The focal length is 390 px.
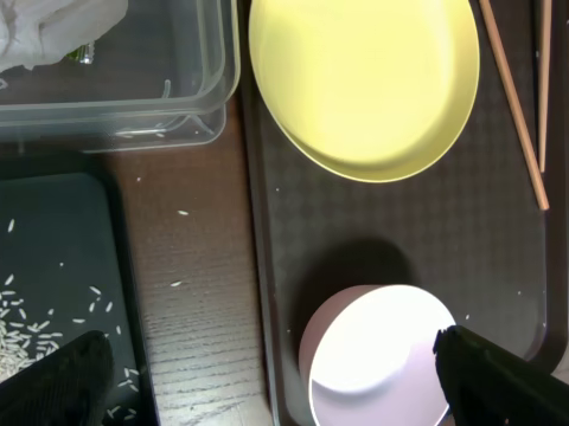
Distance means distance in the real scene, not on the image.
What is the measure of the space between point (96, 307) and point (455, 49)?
1.054 feet

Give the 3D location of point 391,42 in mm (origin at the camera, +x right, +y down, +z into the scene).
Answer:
(82, -131, 297)

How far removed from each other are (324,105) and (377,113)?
0.04 metres

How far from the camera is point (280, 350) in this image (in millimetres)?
280

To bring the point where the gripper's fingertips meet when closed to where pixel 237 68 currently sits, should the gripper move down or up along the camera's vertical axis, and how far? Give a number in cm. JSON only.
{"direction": "up", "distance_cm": 9.3}

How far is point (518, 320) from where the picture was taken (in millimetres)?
363

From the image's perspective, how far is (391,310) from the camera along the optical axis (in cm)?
29.1

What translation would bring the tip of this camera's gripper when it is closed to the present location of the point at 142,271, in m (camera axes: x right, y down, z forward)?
(-0.087, 0.004, 0.149)

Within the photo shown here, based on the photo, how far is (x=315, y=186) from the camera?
0.926 feet

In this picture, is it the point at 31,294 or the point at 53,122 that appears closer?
the point at 53,122

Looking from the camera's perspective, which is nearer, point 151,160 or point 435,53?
point 151,160

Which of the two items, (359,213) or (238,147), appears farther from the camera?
(359,213)

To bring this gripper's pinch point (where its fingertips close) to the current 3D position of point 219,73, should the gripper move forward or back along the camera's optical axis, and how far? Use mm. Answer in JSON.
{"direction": "forward", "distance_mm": 56}

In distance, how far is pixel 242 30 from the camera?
25.5 centimetres

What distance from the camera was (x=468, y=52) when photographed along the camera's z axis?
0.990 ft

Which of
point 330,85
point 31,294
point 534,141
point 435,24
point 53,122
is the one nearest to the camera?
point 53,122

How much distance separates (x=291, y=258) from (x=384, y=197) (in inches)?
3.54

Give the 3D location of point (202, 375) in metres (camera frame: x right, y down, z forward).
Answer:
(-0.057, 0.112, 0.262)

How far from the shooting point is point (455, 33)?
11.93 inches

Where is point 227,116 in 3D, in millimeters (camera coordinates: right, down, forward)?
(-39, -65, 257)

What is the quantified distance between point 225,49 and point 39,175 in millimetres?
143

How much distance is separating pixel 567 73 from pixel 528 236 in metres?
0.15

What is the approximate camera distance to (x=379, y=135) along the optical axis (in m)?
0.30

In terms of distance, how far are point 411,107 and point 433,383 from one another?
21.2 cm

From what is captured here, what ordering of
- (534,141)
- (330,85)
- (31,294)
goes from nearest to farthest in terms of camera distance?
1. (31,294)
2. (330,85)
3. (534,141)

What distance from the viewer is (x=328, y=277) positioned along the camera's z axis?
29.0cm

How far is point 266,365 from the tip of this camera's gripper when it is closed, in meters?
0.20
